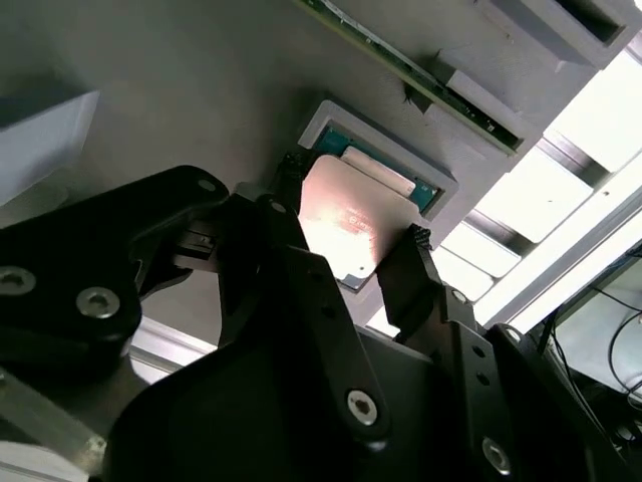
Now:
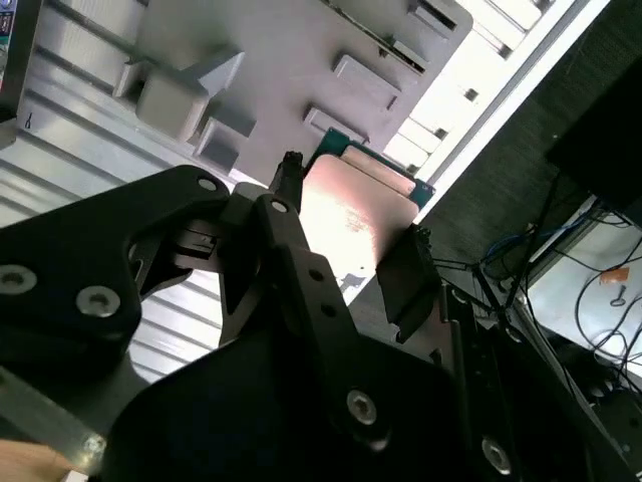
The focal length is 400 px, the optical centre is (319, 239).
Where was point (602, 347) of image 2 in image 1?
[637, 391]
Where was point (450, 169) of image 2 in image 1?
[532, 304]
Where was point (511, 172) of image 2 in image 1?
hidden
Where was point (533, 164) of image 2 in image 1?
hidden
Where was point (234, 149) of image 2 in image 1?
hidden
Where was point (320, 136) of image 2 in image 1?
hidden
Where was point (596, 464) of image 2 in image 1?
on the gripper
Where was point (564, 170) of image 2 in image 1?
hidden
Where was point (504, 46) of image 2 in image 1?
out of view
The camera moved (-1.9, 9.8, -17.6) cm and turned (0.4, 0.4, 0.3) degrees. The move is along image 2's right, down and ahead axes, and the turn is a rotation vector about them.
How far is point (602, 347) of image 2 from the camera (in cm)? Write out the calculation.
Match in image 1: (637, 391)
Lens distortion: small
Corrected for the turn = (637, 391) rotated by (-0.4, -0.4, -0.3) degrees = (634, 392)
Shift in y = 392 − 347 = 45 px
Pixels from centre = 392 − 239 = 153 px
Depth = (focal length × move down − pixels from centre × move ahead) / shift = (400 × 9.8 − 153 × (-17.6)) / 45 = (3920 − (-2692.8)) / 45 = 6612.8 / 45 = 147.0 cm
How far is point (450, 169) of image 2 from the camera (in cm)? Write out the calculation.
Match in image 1: (532, 304)
Lens distortion: small
Corrected for the turn = (532, 304) rotated by (-0.4, -0.4, -0.3) degrees = (529, 306)
Shift in y = 306 − 169 = 137 px
Pixels from centre = 306 − 239 = 67 px
Depth = (focal length × move down − pixels from centre × move ahead) / shift = (400 × 9.8 − 67 × (-17.6)) / 137 = (3920 − (-1179.2)) / 137 = 5099.2 / 137 = 37.2 cm
